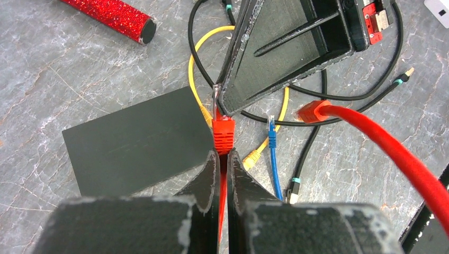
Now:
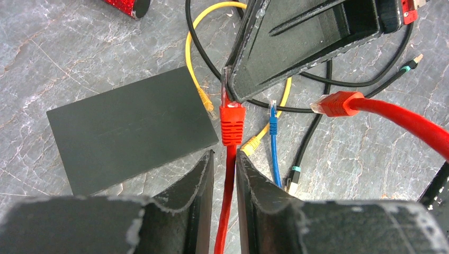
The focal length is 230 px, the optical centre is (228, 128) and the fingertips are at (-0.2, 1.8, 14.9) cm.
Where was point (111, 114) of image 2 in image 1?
[121, 132]
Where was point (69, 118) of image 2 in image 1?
[82, 137]
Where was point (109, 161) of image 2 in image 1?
[119, 175]
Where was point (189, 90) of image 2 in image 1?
[192, 108]
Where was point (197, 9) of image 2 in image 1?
[198, 34]
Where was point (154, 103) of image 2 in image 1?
[160, 121]
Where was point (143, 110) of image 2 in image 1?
[150, 128]
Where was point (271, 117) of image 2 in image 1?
[270, 131]
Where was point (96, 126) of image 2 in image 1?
[107, 143]
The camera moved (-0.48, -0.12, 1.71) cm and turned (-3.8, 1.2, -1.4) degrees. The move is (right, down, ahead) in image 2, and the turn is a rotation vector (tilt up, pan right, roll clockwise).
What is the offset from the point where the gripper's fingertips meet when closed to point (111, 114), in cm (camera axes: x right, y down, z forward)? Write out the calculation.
Same point in image 1: (121, 132)
Lens distortion: small
Corrected for the turn = (121, 132) rotated by (3.8, -1.2, 1.4) degrees = (115, 114)
Shift in x = 115 - 111 = 4 px, too small to triangulate
Depth by eye: about 24.9 cm
Right of the camera = (x - centre x) * depth / focal length = (111 - 228) * 24.9 / 230 = -12.7 cm
Down from the camera = (y - centre y) * depth / focal length = (114 - 128) * 24.9 / 230 = -1.5 cm
Offset = (right, down, depth) - fingertips = (-12.7, -1.5, 24.9) - (-0.2, 1.8, 14.9) = (-12.5, -3.3, 10.0) cm
Would the fingertips close on that exact spot? no
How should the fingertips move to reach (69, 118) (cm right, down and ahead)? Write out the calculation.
Same point in image 1: (82, 137)
Lens distortion: small
Corrected for the turn = (82, 137) rotated by (3.8, -1.2, 1.4) degrees = (75, 118)
Shift in x = 75 - 69 = 6 px, too small to triangulate
Depth by eye: about 24.1 cm
Right of the camera = (x - centre x) * depth / focal length = (69 - 228) * 24.1 / 230 = -16.7 cm
Down from the camera = (y - centre y) * depth / focal length = (118 - 128) * 24.1 / 230 = -1.0 cm
Offset = (right, down, depth) - fingertips = (-16.7, -1.0, 24.1) - (-0.2, 1.8, 14.9) = (-16.5, -2.8, 9.2) cm
Would the fingertips close on that exact spot? no
